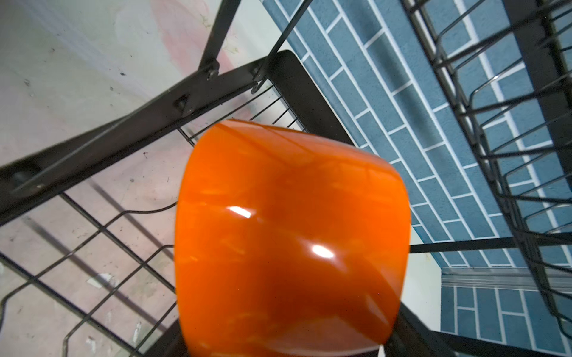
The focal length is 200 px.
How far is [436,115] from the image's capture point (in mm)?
359

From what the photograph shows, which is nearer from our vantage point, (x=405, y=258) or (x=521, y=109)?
(x=405, y=258)

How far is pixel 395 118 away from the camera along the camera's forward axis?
396 millimetres

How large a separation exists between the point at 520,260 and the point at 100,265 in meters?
0.719

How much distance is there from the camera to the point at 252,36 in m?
0.332

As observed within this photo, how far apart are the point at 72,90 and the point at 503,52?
1.647 feet

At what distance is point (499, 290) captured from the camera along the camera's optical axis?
18.89 inches

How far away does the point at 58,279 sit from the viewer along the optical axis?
137 millimetres

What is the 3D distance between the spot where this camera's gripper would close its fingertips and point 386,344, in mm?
42

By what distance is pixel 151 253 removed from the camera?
17.1 centimetres

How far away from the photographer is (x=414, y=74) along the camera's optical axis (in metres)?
0.343

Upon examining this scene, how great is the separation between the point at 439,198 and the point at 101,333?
1.846ft

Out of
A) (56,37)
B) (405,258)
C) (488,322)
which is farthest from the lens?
(488,322)

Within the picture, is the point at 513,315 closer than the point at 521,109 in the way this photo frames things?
No

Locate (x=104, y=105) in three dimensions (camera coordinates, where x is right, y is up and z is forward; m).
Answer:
(-0.167, 0.067, 0.181)

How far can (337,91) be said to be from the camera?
421mm

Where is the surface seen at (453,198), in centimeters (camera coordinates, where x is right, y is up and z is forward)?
(35.3, -2.7, 43.2)

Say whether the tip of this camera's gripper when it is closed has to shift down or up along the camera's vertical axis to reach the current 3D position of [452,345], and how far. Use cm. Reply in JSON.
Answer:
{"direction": "down", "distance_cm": 5.3}

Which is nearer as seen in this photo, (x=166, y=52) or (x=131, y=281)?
(x=131, y=281)

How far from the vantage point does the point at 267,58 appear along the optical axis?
0.214 metres

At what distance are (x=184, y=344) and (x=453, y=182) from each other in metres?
0.509

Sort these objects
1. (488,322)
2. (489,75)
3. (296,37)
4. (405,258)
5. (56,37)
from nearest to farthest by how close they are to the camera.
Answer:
(405,258)
(56,37)
(489,75)
(296,37)
(488,322)

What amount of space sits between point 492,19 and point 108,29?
45.9 cm

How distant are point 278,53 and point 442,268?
654 mm

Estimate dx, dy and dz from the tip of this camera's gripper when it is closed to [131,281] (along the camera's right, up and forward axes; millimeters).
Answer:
(-125, -20, 63)

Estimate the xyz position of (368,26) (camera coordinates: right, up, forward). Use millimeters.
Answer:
(134, 250, 338)

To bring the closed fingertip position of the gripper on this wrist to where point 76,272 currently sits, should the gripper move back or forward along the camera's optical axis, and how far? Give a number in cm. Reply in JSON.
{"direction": "forward", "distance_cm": 4.8}
